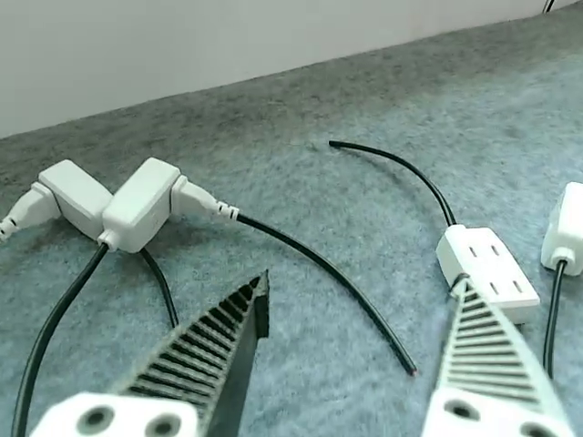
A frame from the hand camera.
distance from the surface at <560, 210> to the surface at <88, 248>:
10.3 in
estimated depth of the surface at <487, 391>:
3.2 in
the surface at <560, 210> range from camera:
8.7 in
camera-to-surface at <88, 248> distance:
9.3 in
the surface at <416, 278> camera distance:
8.7 in
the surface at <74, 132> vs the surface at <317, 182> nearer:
the surface at <317, 182>
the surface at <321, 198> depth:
10.6 in
